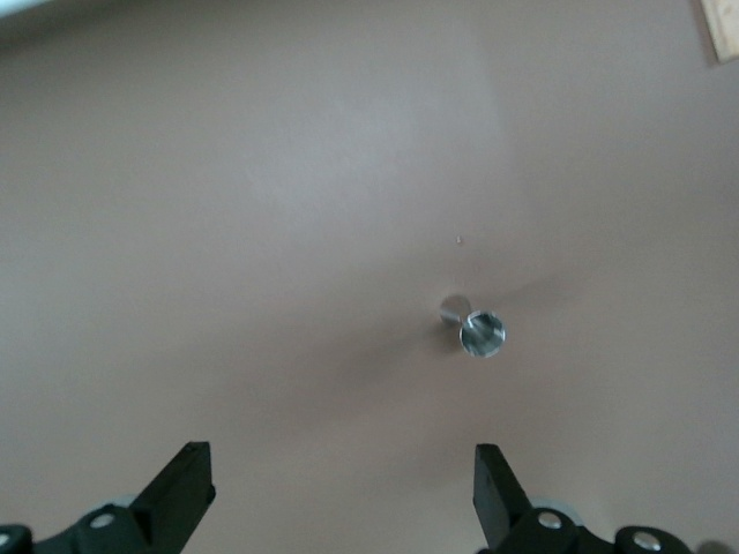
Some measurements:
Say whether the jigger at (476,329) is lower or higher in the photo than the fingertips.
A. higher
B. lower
A. higher

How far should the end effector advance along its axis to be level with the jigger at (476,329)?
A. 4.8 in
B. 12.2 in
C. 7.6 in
B. 12.2 in

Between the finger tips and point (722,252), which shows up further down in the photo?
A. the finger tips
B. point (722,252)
A. the finger tips

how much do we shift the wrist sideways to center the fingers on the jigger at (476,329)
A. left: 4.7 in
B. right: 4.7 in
B. right: 4.7 in

